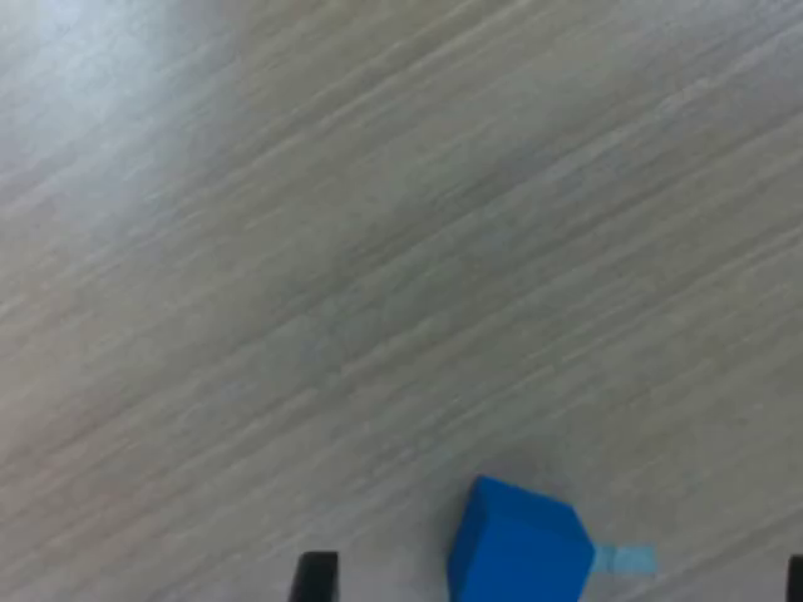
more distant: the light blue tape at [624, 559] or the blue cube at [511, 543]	the light blue tape
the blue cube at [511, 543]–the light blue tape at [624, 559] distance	0.04 m
